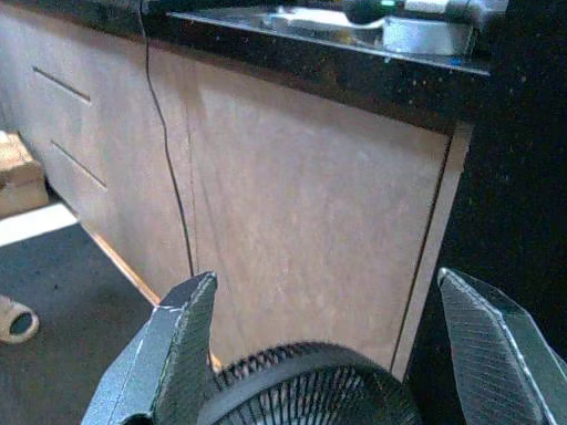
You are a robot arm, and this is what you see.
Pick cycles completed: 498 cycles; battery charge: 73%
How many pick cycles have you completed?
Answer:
I have completed 498 pick cycles.
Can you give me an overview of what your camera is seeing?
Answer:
I see pale grey-brown cabinet panels under a dark, glossy countertop, with a thin dark cable hanging down in front of them. A black basket-like object with a slatted rim is at the bottom, between two dark gripper fingers. On the left there is a dark floor with part of a slipper-like item and a brown box.
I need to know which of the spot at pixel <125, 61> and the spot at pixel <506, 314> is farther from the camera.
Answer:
the spot at pixel <125, 61>
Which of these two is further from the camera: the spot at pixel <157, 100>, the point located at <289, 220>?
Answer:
the spot at pixel <157, 100>
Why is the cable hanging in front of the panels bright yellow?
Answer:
The cable hanging in front of the panels is dark, not bright yellow.
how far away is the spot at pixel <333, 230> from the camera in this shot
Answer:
approx. 618 mm
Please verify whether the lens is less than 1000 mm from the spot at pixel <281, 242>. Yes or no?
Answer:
yes
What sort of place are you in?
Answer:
Indoors, beside a counter with cabinets
